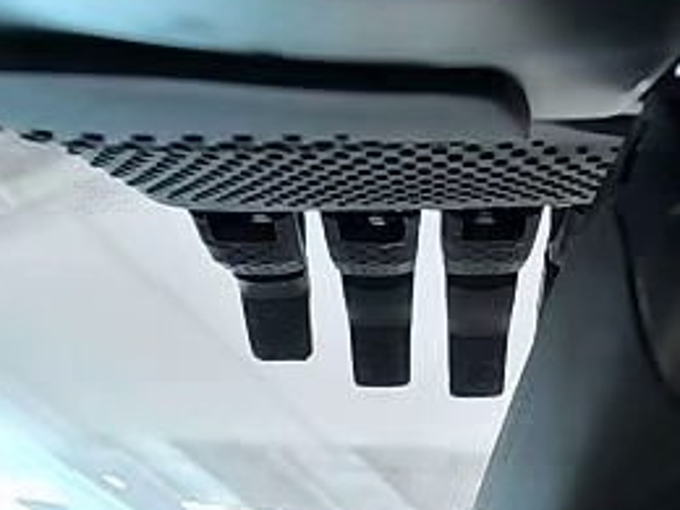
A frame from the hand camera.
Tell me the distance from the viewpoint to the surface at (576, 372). 65 millimeters
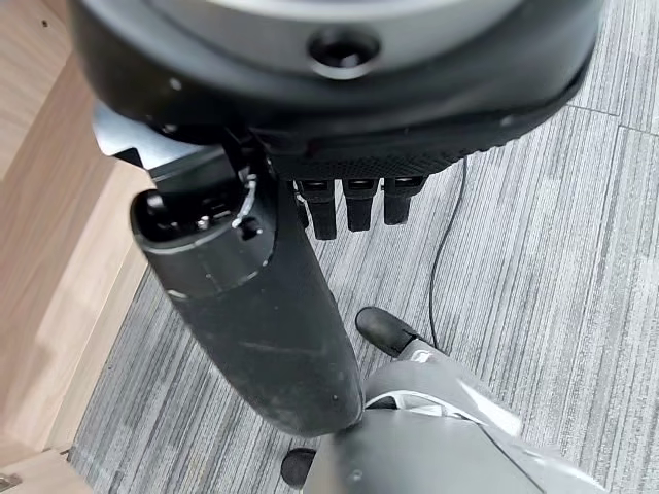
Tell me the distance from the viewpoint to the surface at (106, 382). 606 millimeters
